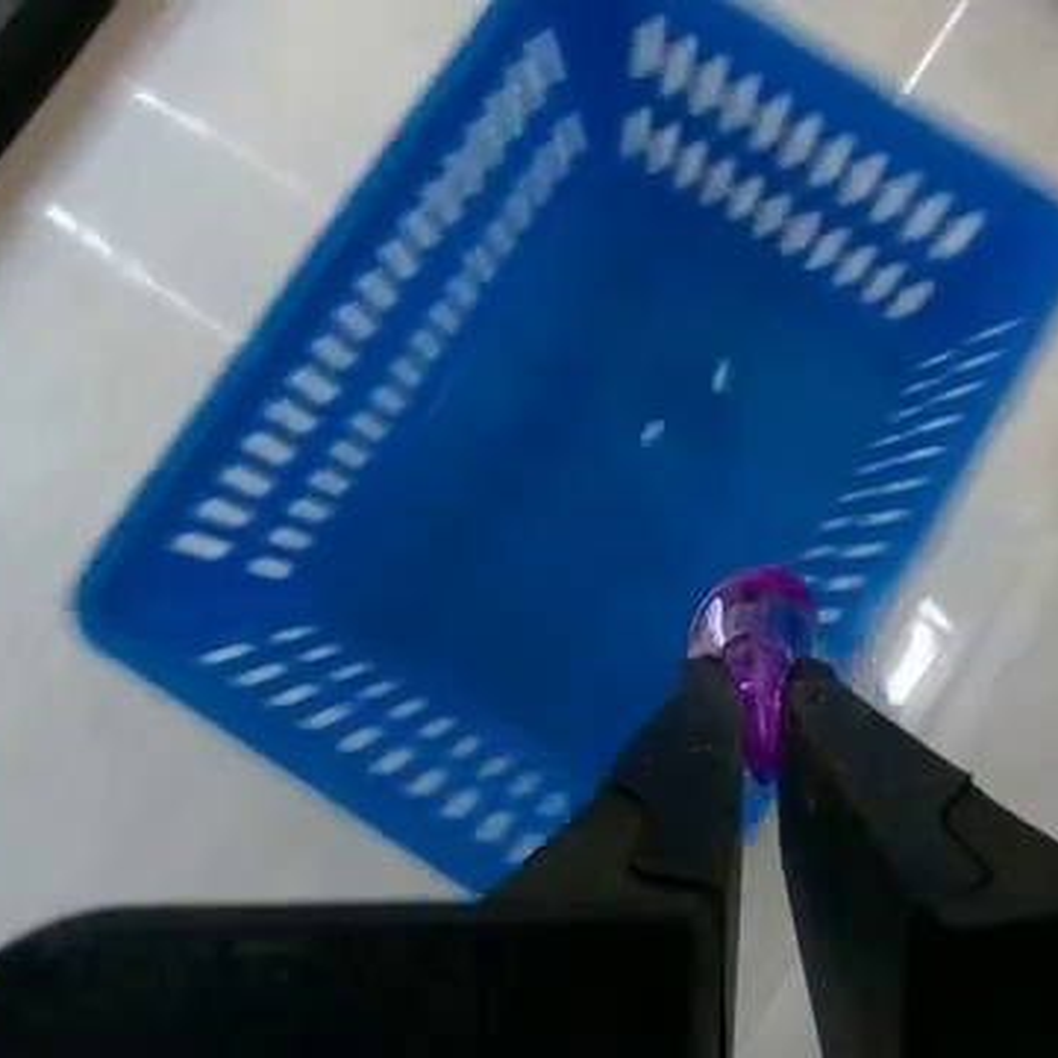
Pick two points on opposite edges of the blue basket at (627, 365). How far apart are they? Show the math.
Physical size ~ 15.1 cm
Edge pixels: (341, 804), (834, 66)
Size in pixels = sqrt((834 - 341)**2 + (804 - 66)**2) = 888 px
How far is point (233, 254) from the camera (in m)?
0.220
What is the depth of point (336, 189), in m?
0.222
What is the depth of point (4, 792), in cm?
20.6
